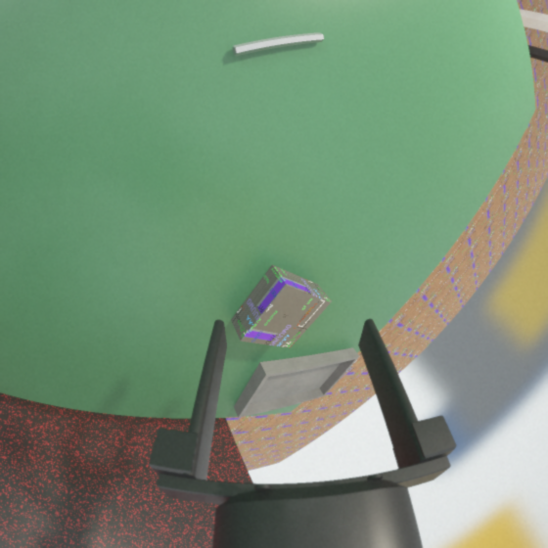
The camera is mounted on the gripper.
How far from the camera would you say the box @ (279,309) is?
24.8 cm

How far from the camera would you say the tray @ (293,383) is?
44.1 cm

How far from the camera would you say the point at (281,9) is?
11.5 cm

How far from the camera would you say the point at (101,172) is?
13.9 cm

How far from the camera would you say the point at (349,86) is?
17.1 cm

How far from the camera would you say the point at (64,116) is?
10.5 cm

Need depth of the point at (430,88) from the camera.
19.5 cm

